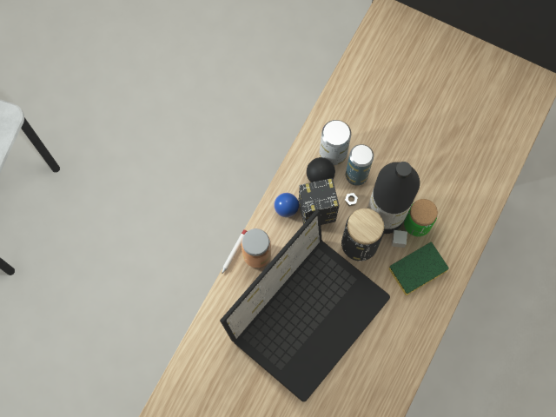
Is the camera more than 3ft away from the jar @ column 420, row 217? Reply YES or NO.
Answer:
YES
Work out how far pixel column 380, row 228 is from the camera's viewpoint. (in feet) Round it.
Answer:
~6ft
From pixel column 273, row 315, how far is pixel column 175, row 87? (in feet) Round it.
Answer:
~4ft
